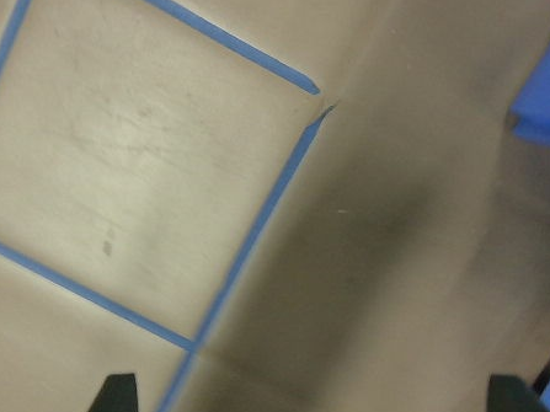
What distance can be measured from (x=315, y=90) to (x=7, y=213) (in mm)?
272

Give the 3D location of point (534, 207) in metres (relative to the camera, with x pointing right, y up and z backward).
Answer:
(0.201, -0.001, -0.448)

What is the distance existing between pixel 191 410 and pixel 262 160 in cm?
22.9

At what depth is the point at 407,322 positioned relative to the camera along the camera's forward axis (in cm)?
47.2

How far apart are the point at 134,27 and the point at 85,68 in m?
0.050

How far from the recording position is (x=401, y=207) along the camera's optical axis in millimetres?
452

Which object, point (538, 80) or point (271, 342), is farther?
point (271, 342)

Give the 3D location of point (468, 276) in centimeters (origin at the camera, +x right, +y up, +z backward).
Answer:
(15.4, -5.6, -46.2)

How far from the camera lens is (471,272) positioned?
46.1cm

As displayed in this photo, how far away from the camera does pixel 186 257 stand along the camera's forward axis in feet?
1.536

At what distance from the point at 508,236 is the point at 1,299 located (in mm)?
423

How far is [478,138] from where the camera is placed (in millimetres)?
439

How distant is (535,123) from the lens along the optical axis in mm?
402

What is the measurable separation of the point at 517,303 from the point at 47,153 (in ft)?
1.304

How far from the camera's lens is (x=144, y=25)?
0.431 meters

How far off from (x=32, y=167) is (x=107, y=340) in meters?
0.159

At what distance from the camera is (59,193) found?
0.461 meters

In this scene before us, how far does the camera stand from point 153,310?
18.85 inches

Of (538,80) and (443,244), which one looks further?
(443,244)

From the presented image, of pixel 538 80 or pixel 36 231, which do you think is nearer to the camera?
pixel 538 80

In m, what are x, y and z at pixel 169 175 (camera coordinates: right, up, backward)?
(-0.085, 0.025, -0.454)
